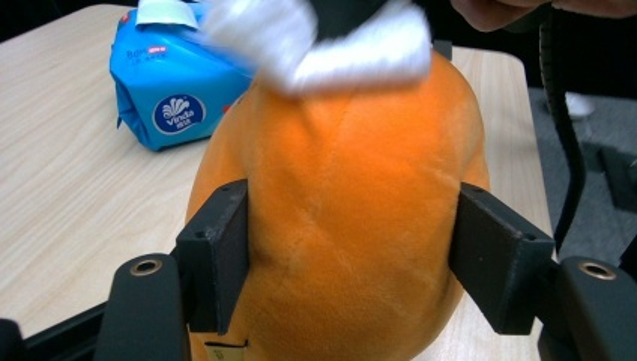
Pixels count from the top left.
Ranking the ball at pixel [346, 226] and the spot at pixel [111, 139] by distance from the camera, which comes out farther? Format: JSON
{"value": "spot at pixel [111, 139]"}
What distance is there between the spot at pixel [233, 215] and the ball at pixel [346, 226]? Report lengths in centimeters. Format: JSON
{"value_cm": 2.6}
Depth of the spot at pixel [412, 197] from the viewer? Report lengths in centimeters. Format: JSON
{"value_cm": 7.7}
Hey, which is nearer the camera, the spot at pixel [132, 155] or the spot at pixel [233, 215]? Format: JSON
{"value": "spot at pixel [233, 215]"}
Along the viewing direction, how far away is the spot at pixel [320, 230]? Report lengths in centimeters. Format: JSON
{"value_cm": 7.6}
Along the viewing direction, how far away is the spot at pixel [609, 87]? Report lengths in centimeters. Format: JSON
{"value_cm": 108.0}
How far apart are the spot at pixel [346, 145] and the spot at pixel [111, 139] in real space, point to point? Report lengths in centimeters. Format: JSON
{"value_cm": 26.1}
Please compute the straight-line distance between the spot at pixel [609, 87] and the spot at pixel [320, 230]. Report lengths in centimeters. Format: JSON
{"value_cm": 143.1}
